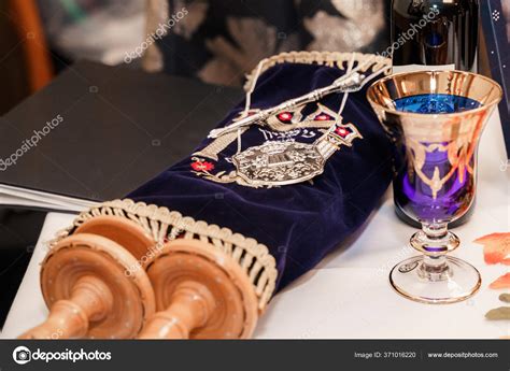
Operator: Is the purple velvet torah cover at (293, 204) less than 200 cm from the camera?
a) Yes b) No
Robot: a
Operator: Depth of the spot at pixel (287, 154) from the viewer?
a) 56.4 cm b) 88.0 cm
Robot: b
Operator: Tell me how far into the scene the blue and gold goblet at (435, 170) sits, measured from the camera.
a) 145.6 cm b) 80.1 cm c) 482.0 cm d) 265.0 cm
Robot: b
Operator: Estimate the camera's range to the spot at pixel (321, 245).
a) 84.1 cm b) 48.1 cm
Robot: a
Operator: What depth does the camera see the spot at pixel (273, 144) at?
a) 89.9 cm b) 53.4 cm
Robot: a
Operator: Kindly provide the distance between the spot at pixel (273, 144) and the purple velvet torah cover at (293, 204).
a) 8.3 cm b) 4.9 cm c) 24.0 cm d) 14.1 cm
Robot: a
